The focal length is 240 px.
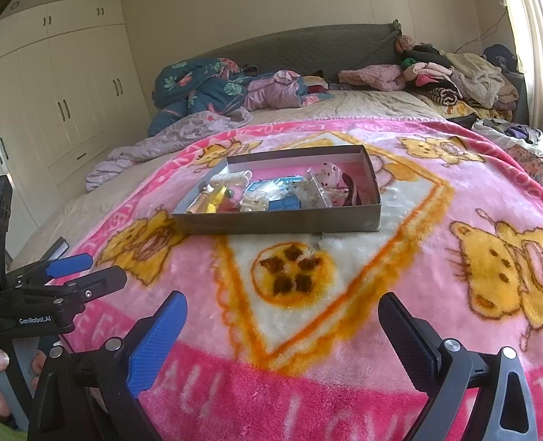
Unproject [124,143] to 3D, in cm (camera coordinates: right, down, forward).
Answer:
(-169.4, -89.9, 224.8)

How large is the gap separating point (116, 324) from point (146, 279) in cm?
8.1

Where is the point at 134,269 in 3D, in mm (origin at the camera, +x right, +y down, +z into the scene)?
(-210, 73, 315)

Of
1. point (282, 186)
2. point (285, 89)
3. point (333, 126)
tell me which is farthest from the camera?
point (285, 89)

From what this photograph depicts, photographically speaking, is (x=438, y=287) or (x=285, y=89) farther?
(x=285, y=89)

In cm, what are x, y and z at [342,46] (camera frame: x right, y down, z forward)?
(57.1, -146.9, 152.6)

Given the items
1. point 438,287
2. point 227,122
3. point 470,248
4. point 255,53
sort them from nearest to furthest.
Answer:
point 438,287 → point 470,248 → point 227,122 → point 255,53

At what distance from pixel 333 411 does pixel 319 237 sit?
202mm

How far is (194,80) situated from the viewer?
125.6cm

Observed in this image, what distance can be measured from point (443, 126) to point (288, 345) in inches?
28.57

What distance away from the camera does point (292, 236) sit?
1.000 ft

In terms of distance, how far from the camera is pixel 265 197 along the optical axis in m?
0.35

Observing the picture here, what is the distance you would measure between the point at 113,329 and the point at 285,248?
0.840 ft

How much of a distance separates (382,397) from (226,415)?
12.8 cm

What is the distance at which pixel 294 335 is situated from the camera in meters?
0.20

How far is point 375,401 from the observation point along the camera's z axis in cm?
12.7

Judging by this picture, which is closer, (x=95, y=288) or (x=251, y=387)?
(x=95, y=288)

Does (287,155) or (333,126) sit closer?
(287,155)

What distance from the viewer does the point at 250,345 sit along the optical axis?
0.650 ft

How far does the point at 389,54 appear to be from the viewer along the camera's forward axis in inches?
55.85

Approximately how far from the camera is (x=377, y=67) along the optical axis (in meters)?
1.33

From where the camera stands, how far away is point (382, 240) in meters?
0.26

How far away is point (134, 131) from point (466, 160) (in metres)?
3.02
